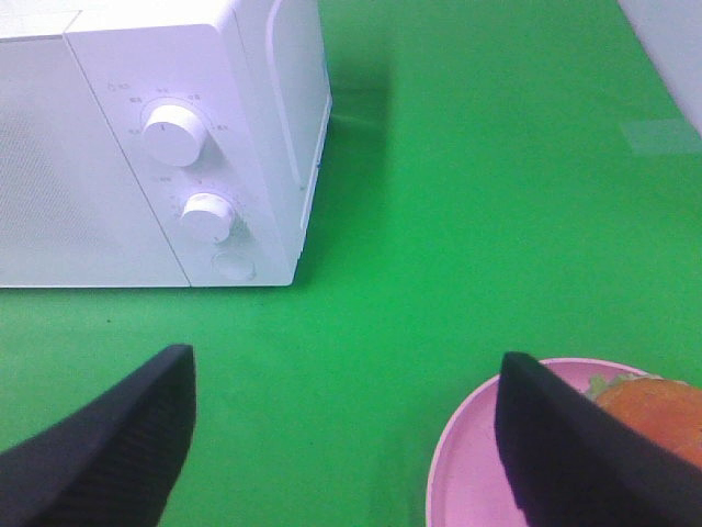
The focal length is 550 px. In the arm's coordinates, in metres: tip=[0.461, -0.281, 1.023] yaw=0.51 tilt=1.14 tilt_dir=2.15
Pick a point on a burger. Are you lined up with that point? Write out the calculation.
Burger: at (658, 411)
Going straight down, the gripper lands: below the image
Error right in the image ≈ 0.130 m
Error up in the image ≈ 0.067 m
Image right, in the arm's axes = (cos(yaw), sin(yaw)) = (cos(0.51), sin(0.51)) = (0.873, 0.488)
Image up, in the arm's axes = (-sin(yaw), cos(yaw)) = (-0.488, 0.873)
Move = error right × image right + error up × image up = 0.130 × (0.873, 0.488) + 0.067 × (-0.488, 0.873) = (0.081, 0.122) m
Target = tip + move = (0.461, -0.281) + (0.081, 0.122) = (0.542, -0.159) m
Distance to move = √(0.081² + 0.122²) = 0.146 m
Lined up (within 0.02 m)? 0.146 ≥ 0.02, so no
